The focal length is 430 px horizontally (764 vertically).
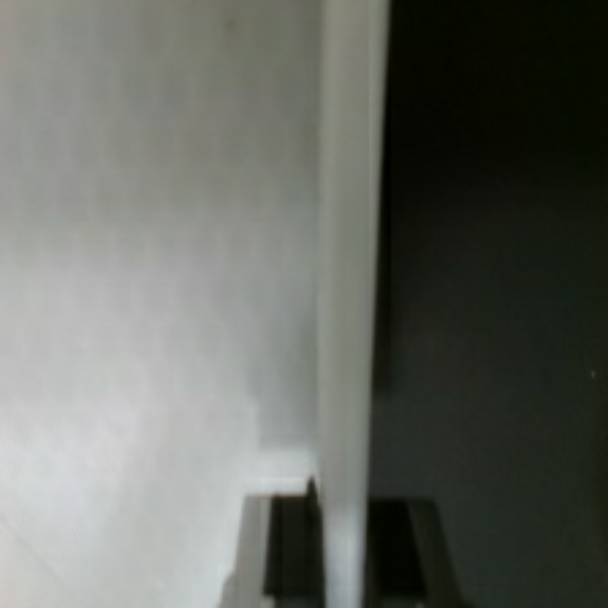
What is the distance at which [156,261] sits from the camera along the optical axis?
98mm

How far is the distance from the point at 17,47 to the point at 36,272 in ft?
0.092

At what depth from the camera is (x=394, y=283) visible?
0.091m

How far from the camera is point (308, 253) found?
0.099 metres

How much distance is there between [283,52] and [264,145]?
12 mm

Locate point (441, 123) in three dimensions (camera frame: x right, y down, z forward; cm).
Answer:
(2.6, -1.9, 8.3)

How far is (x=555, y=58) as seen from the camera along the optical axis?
0.265 ft

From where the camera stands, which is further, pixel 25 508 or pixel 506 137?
pixel 25 508

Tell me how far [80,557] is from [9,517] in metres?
0.019

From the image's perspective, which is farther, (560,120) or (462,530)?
(462,530)

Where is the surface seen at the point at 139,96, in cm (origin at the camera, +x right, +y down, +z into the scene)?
(-3.5, -2.4, 8.9)

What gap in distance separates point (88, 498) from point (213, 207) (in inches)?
2.27

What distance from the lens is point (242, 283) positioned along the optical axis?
100mm

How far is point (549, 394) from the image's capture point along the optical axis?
0.323ft

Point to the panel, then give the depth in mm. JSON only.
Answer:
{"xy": [164, 272], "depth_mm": 99}

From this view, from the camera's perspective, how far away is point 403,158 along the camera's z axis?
85 millimetres

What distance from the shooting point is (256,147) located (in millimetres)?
93
